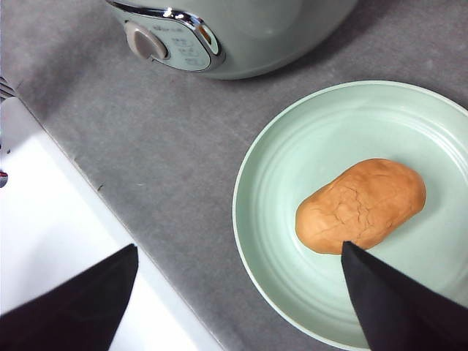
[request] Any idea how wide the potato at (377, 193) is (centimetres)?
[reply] Roughly 4.9 cm.
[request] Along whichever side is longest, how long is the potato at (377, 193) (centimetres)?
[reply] Roughly 8.7 cm.
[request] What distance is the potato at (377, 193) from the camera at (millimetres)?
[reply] Roughly 216 mm.
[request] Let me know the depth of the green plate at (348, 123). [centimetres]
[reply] Roughly 28.1 cm.
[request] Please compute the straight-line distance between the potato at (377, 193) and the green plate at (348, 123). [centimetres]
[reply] Roughly 8.6 cm.
